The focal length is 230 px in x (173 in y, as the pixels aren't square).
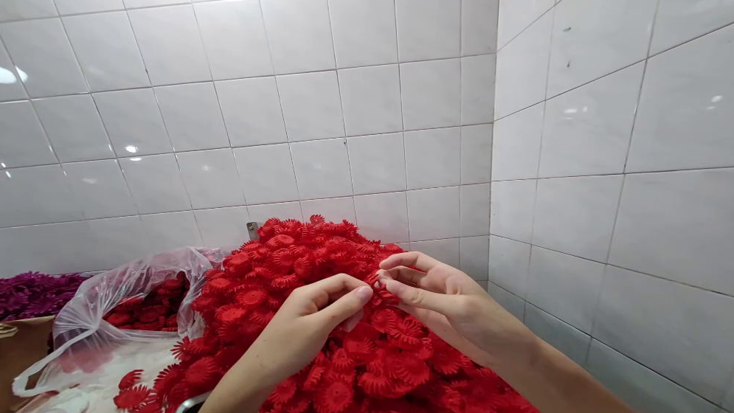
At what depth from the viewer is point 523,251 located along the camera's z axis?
64.4 centimetres

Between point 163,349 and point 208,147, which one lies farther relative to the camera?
point 208,147

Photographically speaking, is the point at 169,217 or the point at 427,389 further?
the point at 169,217

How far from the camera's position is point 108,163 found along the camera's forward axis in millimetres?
541

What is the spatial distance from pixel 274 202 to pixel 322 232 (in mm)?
223

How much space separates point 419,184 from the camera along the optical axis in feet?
2.241

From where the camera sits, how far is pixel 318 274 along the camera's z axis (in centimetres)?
35.1

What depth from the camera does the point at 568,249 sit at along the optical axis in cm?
53.4

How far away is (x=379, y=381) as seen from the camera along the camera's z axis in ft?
0.778

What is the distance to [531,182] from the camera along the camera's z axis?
60.3 centimetres

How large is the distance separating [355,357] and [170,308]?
47.0 centimetres

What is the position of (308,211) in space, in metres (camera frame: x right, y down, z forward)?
(-0.169, 0.019, 0.644)

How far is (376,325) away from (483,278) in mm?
624

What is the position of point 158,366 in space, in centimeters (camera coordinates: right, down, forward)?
(-36.3, 36.9, 31.7)

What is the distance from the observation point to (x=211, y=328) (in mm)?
320

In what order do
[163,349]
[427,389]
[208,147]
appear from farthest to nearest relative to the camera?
1. [208,147]
2. [163,349]
3. [427,389]

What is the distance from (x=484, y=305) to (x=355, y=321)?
0.091 metres

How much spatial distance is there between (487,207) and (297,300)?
2.289ft

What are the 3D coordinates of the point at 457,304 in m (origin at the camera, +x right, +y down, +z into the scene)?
(0.060, 0.088, 0.158)

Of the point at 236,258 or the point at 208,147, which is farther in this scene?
the point at 208,147

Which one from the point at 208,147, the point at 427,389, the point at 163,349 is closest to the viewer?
the point at 427,389

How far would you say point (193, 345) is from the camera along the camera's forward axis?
294 millimetres

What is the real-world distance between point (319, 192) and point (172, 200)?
41.2 cm
